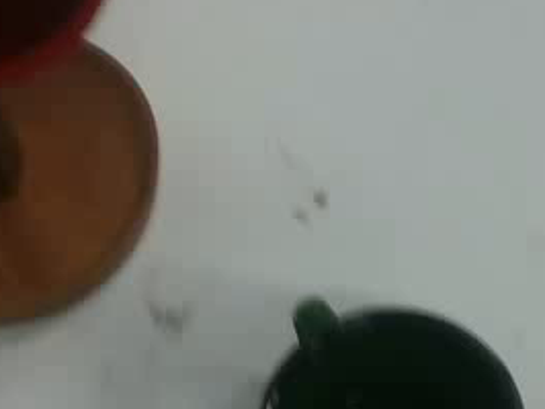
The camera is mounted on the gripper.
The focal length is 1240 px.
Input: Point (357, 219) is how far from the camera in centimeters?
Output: about 54.2 centimetres
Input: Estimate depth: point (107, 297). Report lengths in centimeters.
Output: about 53.1 centimetres
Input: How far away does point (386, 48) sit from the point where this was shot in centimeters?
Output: about 58.8 centimetres
